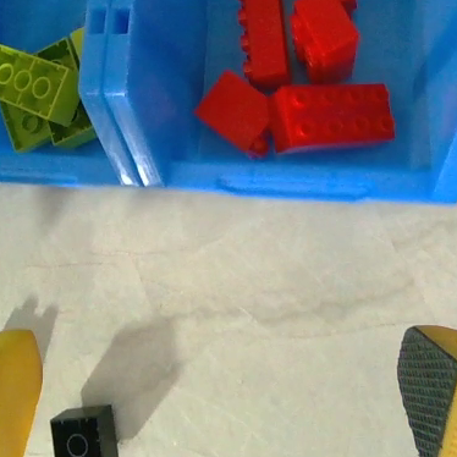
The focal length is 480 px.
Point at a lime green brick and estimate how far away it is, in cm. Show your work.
Location: (25, 81)
Opposite edges: (23, 109), (40, 58)
Size in pixels = √((40 − 23)² + (109 − 58)²) = 54 px
True size ≈ 3.2 cm
Distance from the camera = focal length × true size / size in pixels = 480 × 3.2 / 54 = 28.4 cm
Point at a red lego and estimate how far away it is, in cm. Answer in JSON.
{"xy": [260, 16], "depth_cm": 27.1}
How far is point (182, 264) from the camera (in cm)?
30.0
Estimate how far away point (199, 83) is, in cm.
29.1
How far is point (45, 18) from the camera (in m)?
0.339
